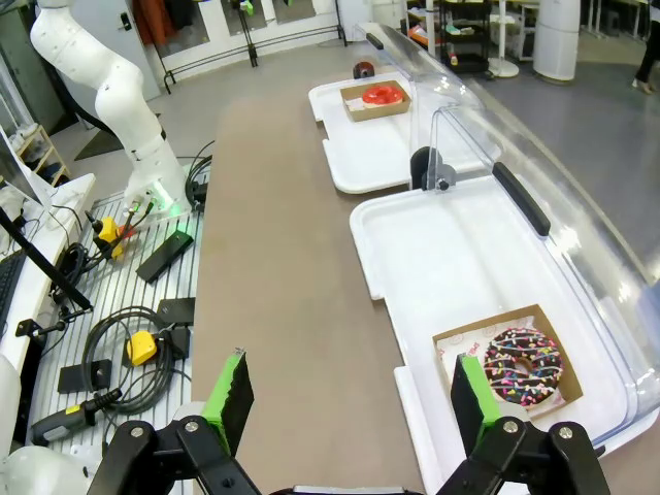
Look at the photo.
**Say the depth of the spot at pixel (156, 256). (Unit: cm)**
Approximately 81.1 cm.

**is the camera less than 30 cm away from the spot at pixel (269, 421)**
No.

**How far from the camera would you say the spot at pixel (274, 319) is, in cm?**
Roughly 49.7 cm from the viewpoint.

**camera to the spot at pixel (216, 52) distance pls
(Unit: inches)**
Roughly 146.9 in.

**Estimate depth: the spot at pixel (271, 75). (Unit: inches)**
It's 131.0 in away.

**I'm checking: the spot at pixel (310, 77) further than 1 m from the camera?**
Yes.

